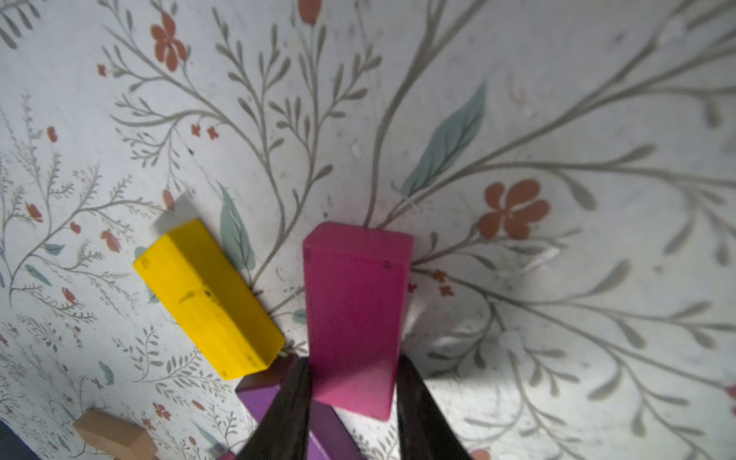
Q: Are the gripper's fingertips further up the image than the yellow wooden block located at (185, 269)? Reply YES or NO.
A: NO.
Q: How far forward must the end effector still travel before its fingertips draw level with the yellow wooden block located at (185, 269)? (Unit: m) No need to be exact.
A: Around 0.01 metres forward.
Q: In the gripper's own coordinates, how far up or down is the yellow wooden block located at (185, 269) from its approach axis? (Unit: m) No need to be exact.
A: Go 0.03 metres up.
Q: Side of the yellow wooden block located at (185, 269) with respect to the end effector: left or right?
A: Confirmed: left.
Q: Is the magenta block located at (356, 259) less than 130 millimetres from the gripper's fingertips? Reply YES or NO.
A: YES.
